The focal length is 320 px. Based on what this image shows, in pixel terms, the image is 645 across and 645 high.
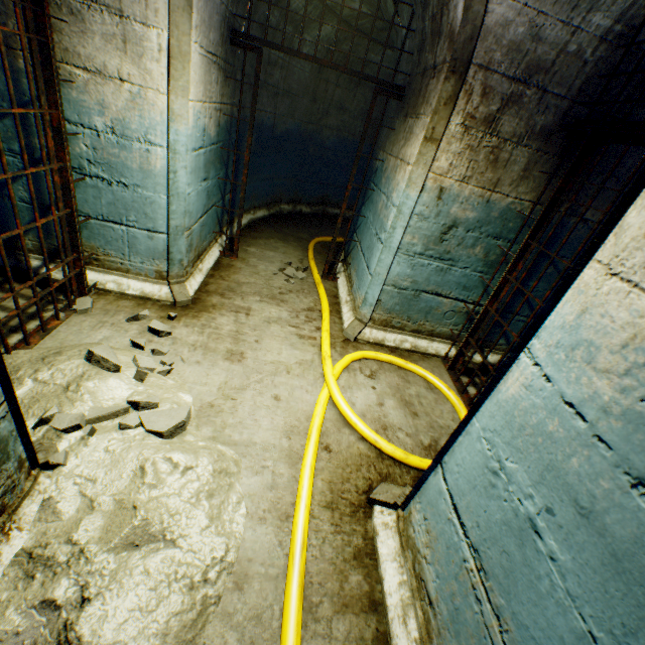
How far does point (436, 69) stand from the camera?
240 centimetres

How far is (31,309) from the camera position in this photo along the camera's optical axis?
7.99 feet

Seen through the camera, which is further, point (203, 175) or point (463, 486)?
point (203, 175)

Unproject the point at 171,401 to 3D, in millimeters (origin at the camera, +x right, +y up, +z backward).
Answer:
(-948, -498, -2029)

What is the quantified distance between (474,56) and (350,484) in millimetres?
2819

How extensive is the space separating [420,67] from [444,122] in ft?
2.91

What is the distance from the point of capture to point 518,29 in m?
1.99

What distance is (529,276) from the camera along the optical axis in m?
2.98

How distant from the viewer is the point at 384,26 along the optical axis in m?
4.79

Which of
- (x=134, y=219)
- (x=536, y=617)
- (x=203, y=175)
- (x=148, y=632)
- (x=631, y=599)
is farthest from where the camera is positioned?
(x=203, y=175)

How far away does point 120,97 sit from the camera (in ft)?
7.12

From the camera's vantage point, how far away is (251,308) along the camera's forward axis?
3.22 metres

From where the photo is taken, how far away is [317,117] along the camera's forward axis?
19.2 ft

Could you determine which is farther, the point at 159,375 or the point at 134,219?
the point at 134,219

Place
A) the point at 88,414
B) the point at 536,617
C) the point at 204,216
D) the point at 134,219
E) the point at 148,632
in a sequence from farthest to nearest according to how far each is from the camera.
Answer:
the point at 204,216 > the point at 134,219 > the point at 88,414 > the point at 148,632 > the point at 536,617

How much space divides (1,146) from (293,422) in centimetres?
220

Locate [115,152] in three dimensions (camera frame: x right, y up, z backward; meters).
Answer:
(-1.51, 1.24, -2.35)

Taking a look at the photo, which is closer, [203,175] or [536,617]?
[536,617]

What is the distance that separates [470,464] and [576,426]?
47 cm

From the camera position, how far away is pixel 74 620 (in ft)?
3.56

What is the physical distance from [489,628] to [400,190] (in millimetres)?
2687

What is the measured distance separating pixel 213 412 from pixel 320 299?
75.6 inches

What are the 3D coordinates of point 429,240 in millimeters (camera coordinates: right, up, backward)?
(922, 705, -2770)
